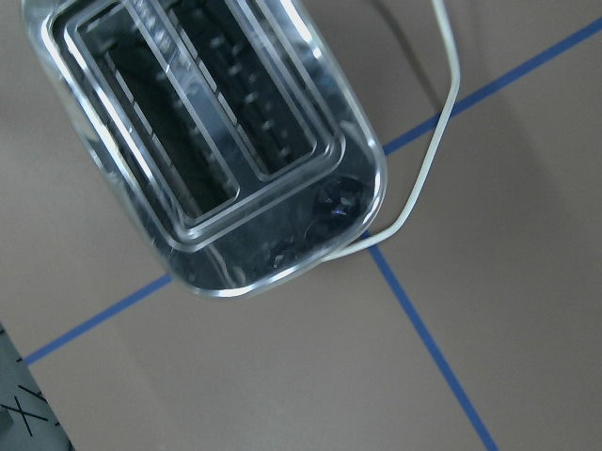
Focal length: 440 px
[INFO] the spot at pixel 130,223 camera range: 0.460 m
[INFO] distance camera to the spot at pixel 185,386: 0.464 m
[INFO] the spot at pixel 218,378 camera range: 0.458 m
